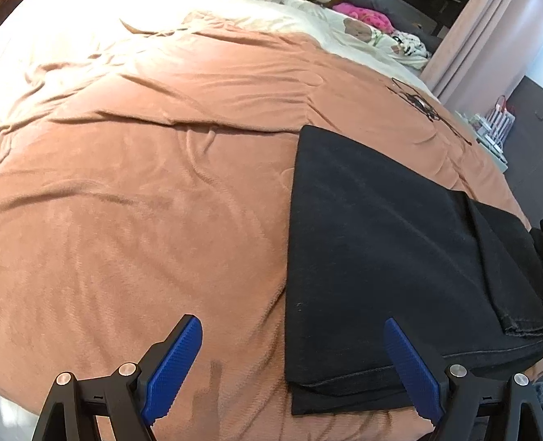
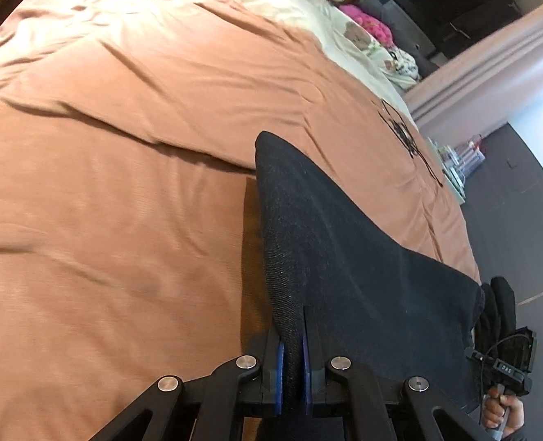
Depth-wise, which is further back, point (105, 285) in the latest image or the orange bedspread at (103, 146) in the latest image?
orange bedspread at (103, 146) in the latest image
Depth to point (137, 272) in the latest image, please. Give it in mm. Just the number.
150
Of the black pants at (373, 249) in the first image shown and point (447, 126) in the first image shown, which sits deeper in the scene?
point (447, 126) in the first image shown
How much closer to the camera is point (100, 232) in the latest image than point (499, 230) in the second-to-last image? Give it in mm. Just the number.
129
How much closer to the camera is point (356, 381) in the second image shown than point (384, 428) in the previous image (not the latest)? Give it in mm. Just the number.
60
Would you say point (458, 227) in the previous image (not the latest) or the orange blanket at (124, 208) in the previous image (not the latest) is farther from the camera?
point (458, 227) in the previous image (not the latest)
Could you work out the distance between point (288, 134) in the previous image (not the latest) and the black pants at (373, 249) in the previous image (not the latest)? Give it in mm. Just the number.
183
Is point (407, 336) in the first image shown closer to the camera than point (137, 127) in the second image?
Yes
